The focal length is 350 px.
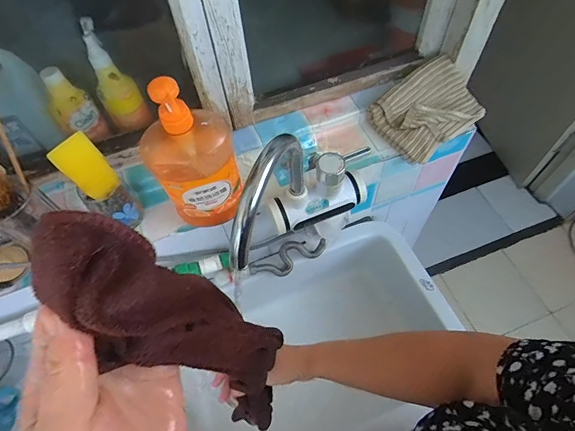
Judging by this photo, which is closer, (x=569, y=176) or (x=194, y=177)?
(x=194, y=177)

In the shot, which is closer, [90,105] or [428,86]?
[90,105]

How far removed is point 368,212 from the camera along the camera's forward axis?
827 mm

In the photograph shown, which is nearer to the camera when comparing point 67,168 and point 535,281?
point 67,168

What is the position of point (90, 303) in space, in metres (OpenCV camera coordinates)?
(-0.084, 0.037, 0.150)

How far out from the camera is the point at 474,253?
4.898 ft

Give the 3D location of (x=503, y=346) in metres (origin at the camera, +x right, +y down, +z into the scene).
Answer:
(0.211, 0.128, 0.347)

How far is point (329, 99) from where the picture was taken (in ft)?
2.295

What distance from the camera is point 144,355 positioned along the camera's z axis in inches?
6.95

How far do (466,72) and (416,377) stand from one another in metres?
0.577

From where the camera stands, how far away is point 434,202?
902mm

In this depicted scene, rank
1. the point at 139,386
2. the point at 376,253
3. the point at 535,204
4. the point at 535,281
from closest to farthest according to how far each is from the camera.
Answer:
1. the point at 139,386
2. the point at 376,253
3. the point at 535,281
4. the point at 535,204

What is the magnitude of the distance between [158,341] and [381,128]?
0.619 metres

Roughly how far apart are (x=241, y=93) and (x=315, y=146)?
0.543ft

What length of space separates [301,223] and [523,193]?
154.8 centimetres

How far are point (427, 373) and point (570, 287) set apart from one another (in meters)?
1.405

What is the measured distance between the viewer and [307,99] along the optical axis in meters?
0.687

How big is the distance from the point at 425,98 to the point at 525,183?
4.269 feet

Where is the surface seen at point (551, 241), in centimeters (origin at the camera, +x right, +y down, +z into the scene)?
(111.9, 10.9, 150.4)

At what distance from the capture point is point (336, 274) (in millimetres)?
935

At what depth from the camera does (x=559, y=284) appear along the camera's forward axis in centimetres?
142.5

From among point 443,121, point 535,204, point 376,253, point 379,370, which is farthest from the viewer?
point 535,204

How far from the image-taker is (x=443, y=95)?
680 mm
